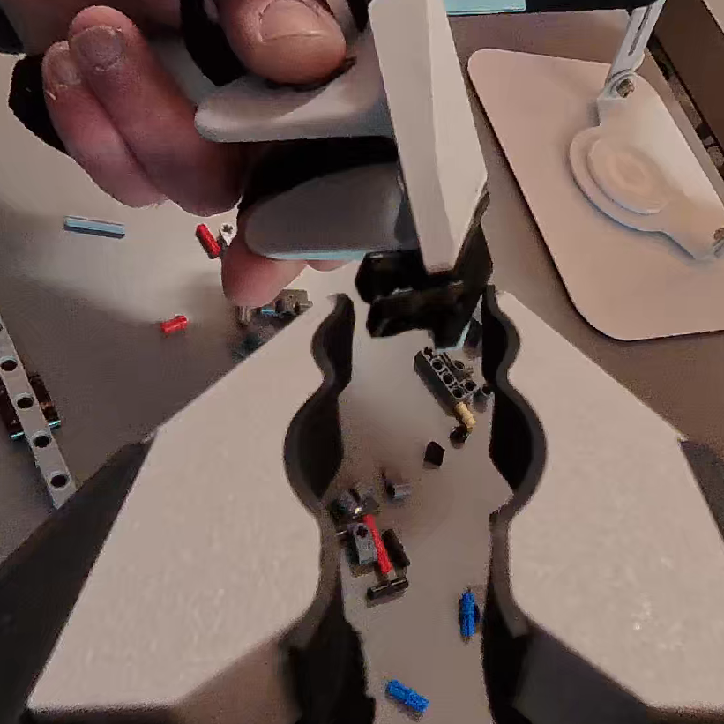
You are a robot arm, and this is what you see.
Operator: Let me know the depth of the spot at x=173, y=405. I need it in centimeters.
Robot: Somewhere near 28.9 cm.
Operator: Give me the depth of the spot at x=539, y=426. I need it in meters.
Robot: About 0.095 m.
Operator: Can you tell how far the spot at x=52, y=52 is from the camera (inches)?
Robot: 7.8 in, roughly.
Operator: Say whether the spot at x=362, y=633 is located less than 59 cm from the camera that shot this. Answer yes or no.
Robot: Yes.
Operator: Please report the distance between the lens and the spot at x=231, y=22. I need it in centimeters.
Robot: Depth: 16.0 cm.
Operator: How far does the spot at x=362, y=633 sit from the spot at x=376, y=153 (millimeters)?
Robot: roughly 174 mm
